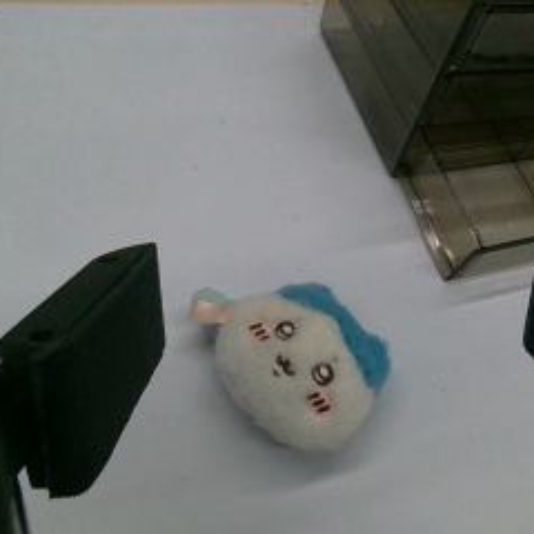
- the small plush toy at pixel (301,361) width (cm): 6.5
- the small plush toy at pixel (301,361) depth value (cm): 16.8
